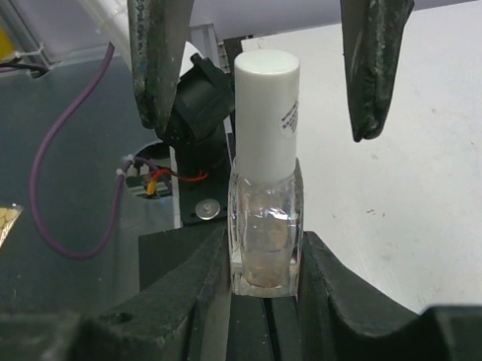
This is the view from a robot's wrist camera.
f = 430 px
Could you tell me the width of the white cap at (x=266, y=67)?
=> 0.014 meters.
What's the z-distance of the white cap at (x=266, y=67) from the camera?
=> 0.094 meters.
What would a ruler say the white cap at (x=266, y=67) is, lengthwise?
=> 0.032 meters.
